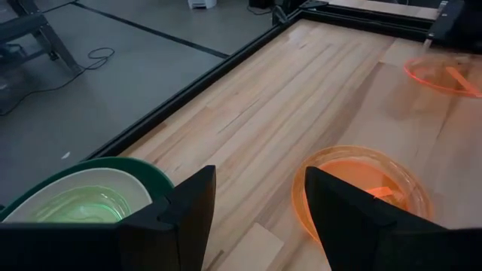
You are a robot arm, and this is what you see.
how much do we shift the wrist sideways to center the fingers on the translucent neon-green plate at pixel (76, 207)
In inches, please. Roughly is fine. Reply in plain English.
I need to move sideways to line up with the translucent neon-green plate at pixel (76, 207), and the move is 8 inches to the left.
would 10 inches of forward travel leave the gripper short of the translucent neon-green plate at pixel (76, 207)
No
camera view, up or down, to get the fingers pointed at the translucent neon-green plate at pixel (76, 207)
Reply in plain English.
In the camera picture, the jaws need to travel toward the translucent neon-green plate at pixel (76, 207) by going down.
